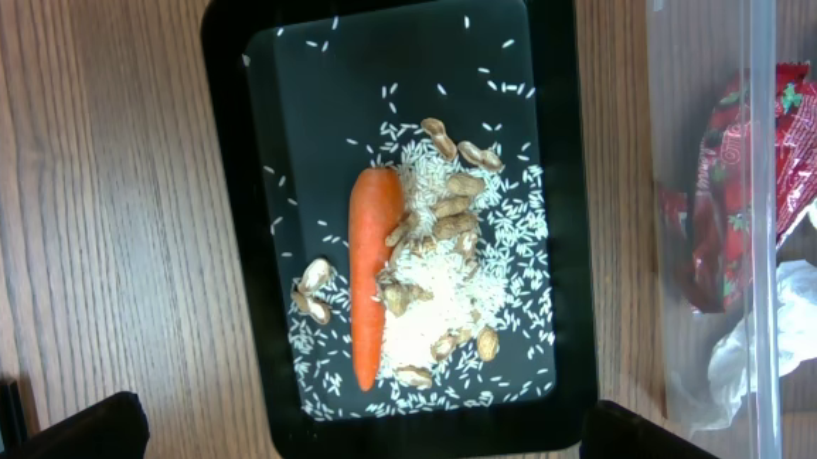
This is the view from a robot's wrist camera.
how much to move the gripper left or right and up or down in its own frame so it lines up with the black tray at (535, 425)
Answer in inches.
The sideways and vertical offset from the gripper's axis to the black tray at (535, 425) is 4.3 inches right and 6.1 inches down.
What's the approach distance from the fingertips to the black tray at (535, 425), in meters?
0.147 meters forward.
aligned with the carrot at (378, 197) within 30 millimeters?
yep
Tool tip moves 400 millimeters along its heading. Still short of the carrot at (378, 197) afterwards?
nope
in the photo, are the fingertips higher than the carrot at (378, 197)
Nope.
